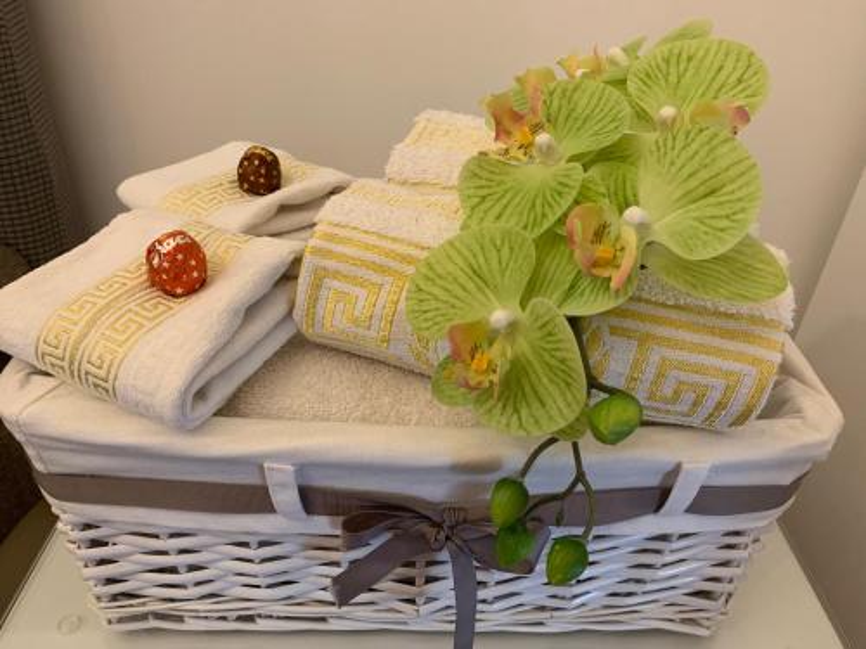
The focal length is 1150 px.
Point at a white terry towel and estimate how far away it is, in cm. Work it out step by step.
Pixel: (227, 196)
Endpoints: (118, 187), (345, 186)
Apparent span = sqrt((345 - 118)^2 + (187 - 186)^2) = 227 px
Physical span: about 14.1 cm
Distance = focal length * physical span / apparent span = 1150 * 14.1 / 227 = 71.4 cm
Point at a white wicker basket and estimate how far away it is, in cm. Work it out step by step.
Pixel: (407, 592)
Endpoints: (85, 577), (735, 587)
Apparent span = sqrt((735 - 85)^2 + (587 - 577)^2) = 650 px
Physical span: about 34.9 cm
Distance = focal length * physical span / apparent span = 1150 * 34.9 / 650 = 61.7 cm
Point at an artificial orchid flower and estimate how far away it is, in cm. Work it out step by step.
Pixel: (499, 331)
Endpoints: (452, 237), (551, 433)
Apparent span = sqrt((551 - 452)^2 + (433 - 237)^2) = 220 px
Physical span: about 9.6 cm
Distance = focal length * physical span / apparent span = 1150 * 9.6 / 220 = 50.2 cm
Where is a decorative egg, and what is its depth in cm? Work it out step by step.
Pixel: (175, 263)
Endpoints: (163, 234), (189, 293)
Apparent span = sqrt((189 - 163)^2 + (293 - 234)^2) = 64 px
Physical span: about 3.3 cm
Distance = focal length * physical span / apparent span = 1150 * 3.3 / 64 = 59.3 cm
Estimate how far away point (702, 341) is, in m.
0.56
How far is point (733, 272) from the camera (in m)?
0.52
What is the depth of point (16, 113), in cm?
79.5
